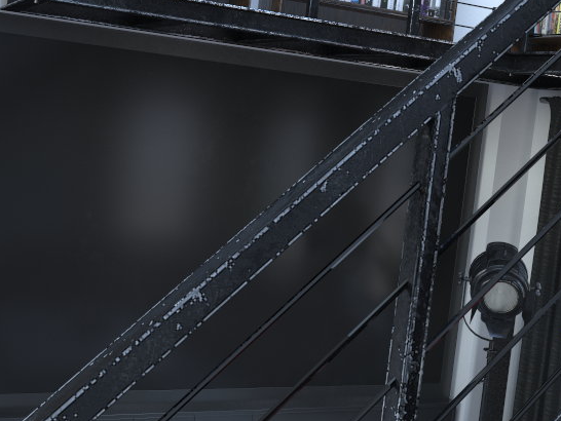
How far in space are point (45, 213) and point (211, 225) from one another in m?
0.87

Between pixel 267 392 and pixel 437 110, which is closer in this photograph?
pixel 437 110

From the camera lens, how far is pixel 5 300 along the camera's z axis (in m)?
4.52

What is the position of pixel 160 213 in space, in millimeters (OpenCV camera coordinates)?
(-623, 11, 4768)

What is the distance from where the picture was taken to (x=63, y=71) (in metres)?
4.46

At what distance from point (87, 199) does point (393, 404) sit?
3.81 metres

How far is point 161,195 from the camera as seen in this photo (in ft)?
15.6

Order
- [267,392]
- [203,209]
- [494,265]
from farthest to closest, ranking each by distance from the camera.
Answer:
1. [267,392]
2. [203,209]
3. [494,265]

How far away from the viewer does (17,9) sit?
13.2 ft

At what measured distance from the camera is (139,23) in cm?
438

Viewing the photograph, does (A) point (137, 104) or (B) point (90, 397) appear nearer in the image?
(B) point (90, 397)

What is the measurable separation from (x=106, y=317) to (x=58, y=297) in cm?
28

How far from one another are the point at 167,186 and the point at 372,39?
1.42 metres

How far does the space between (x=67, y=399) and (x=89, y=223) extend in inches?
153

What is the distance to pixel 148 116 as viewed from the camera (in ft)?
15.3

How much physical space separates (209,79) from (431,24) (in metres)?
1.30

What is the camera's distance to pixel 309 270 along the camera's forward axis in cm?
518

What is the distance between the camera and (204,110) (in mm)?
4782

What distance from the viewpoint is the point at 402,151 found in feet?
17.4

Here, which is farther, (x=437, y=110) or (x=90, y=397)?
(x=437, y=110)

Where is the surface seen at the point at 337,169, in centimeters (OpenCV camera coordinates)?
(6, -4, 88)

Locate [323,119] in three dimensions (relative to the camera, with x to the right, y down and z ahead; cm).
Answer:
(24, -51, 507)

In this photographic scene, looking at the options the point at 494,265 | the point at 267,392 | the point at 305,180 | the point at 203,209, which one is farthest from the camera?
the point at 267,392
